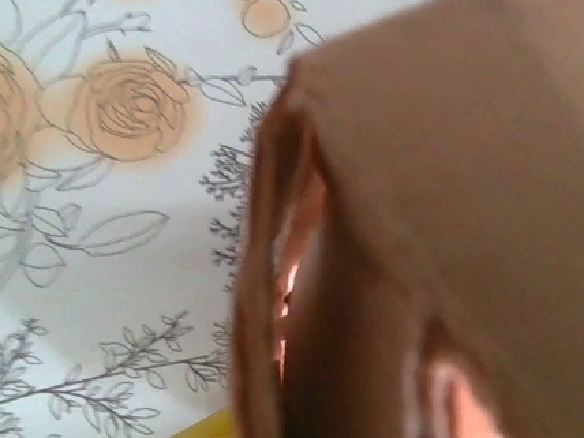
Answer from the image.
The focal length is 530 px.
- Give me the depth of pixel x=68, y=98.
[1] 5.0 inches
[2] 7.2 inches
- 1
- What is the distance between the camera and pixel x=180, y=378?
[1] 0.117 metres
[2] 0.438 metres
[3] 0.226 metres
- 1
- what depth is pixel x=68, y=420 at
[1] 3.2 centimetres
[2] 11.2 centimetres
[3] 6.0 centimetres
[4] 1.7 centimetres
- 2
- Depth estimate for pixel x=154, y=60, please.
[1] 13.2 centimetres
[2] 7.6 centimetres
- 1
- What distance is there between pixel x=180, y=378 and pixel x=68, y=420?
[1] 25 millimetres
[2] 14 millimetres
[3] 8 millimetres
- 1
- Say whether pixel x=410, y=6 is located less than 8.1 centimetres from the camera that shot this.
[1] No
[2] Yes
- 1
